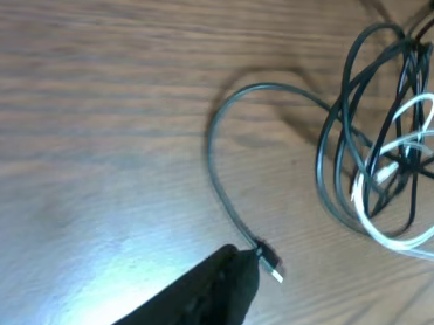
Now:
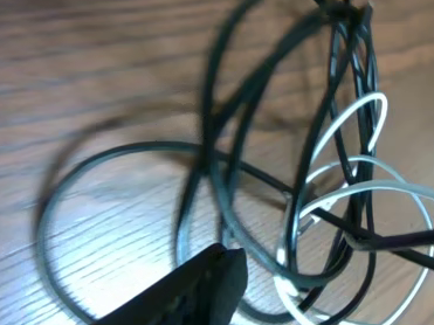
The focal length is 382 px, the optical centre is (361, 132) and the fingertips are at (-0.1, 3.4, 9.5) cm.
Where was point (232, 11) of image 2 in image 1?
[361, 34]
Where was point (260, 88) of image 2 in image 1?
[369, 77]
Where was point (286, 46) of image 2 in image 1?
[382, 59]
